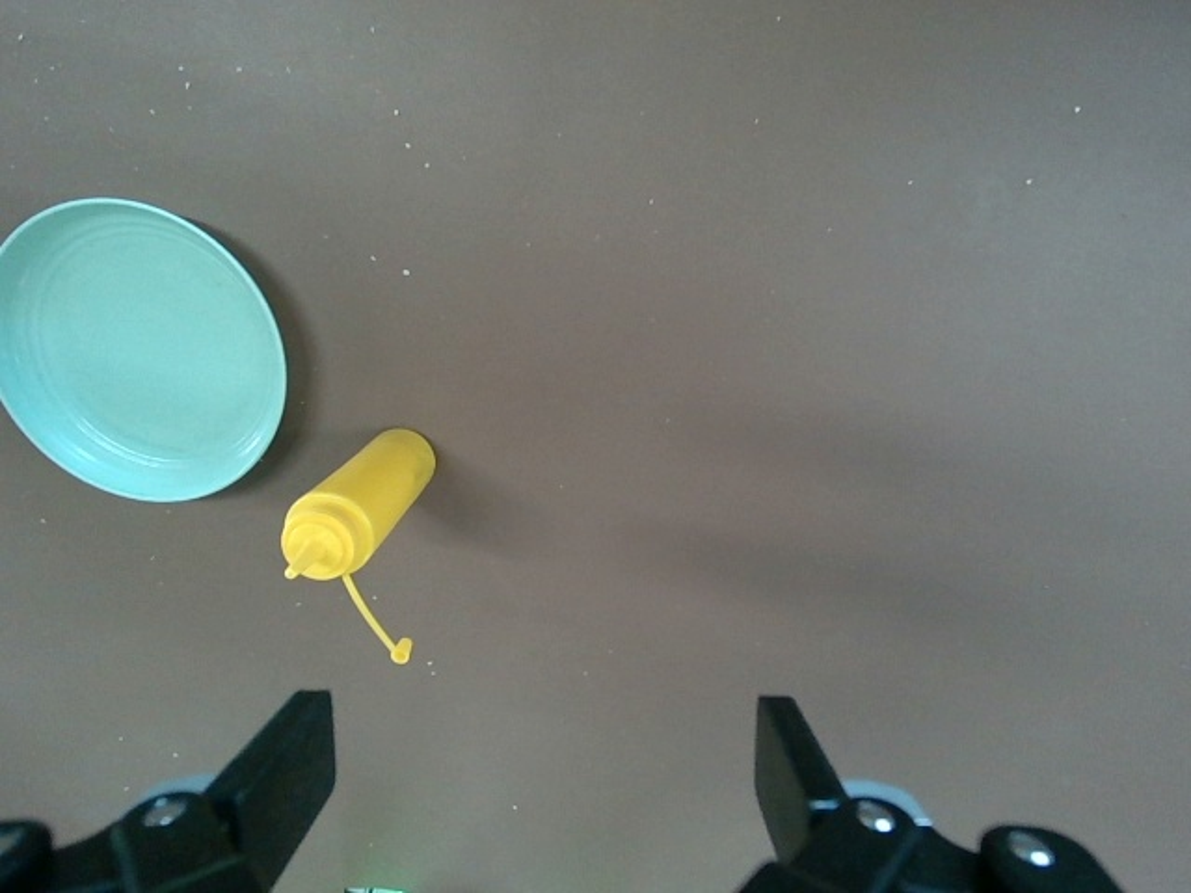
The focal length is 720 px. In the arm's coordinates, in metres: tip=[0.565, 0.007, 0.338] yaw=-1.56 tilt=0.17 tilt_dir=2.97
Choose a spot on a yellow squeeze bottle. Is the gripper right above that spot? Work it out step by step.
Yellow squeeze bottle: at (337, 525)
Going straight down, the gripper lands at: (594, 400)
Gap right in the image ≈ -0.125 m
Gap up in the image ≈ -0.033 m
Image right, in the arm's axes = (cos(yaw), sin(yaw)) = (cos(-1.56), sin(-1.56)) = (0.011, -1.000)
Image up, in the arm's axes = (-sin(yaw), cos(yaw)) = (1.000, 0.011)
Move = gap right × image right + gap up × image up = -0.125 × (0.011, -1.000) + (-0.033) × (1.000, 0.011) = (-0.034, 0.125) m
New position = tip + move = (0.565, 0.007) + (-0.034, 0.125) = (0.531, 0.132) m
Length of the move = √((-0.034)² + 0.125²) = 0.130 m
Lined up (within 0.02 m)? 0.130 ≥ 0.02, so no
